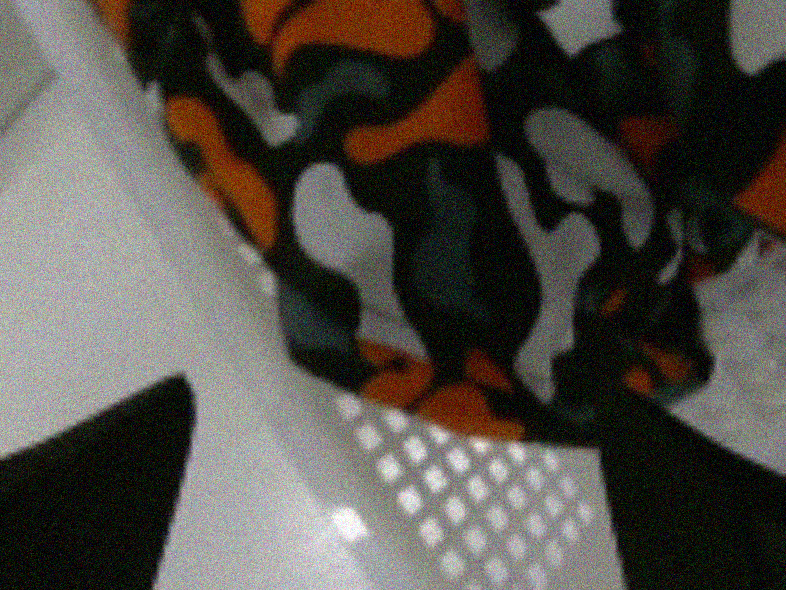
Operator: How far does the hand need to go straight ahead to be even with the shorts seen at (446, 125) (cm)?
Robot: Close to 4.7 cm.
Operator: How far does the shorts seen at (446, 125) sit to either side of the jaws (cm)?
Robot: From here, 1.0 cm to the right.
